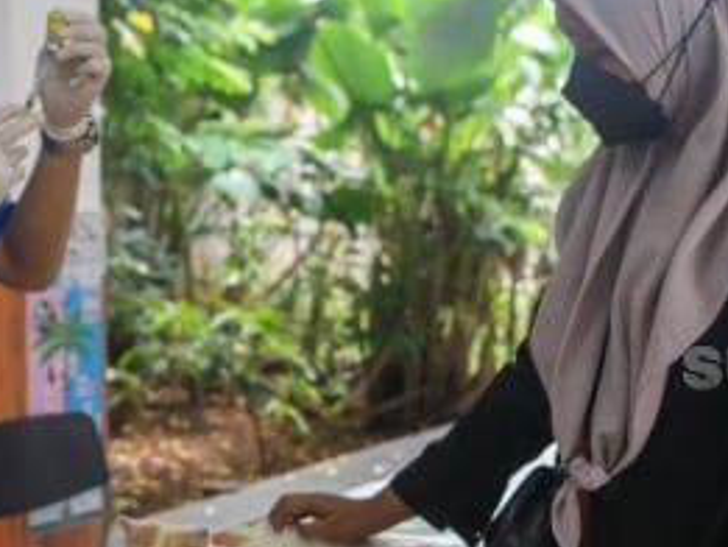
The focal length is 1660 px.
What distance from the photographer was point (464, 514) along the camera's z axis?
214 centimetres

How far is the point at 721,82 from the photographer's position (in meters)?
1.66

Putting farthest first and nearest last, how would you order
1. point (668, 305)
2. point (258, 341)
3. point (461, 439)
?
point (258, 341)
point (461, 439)
point (668, 305)

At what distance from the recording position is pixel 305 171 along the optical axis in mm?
7723

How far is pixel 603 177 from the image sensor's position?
1.83 meters

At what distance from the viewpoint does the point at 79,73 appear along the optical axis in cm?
226

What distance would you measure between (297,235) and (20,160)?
615cm

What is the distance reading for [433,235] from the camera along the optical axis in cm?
767

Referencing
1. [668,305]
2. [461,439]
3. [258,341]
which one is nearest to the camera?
[668,305]

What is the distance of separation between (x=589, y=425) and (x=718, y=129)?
33 centimetres

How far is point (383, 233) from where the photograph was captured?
25.1ft

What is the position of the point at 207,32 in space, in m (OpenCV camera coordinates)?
(-0.62, -0.95, 6.54)

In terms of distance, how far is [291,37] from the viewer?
7.52m

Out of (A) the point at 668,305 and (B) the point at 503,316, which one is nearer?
(A) the point at 668,305

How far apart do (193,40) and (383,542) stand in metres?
4.40

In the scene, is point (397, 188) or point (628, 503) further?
point (397, 188)

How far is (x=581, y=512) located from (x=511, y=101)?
5979 mm

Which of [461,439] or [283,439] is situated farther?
[283,439]

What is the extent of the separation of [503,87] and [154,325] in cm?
196

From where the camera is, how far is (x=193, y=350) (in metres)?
7.07

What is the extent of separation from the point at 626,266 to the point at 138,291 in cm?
559

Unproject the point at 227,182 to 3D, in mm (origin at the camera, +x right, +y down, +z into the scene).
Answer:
(-578, -383, 6997)

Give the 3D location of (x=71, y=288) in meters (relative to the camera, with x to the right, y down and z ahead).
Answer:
(-0.79, 0.04, 4.42)
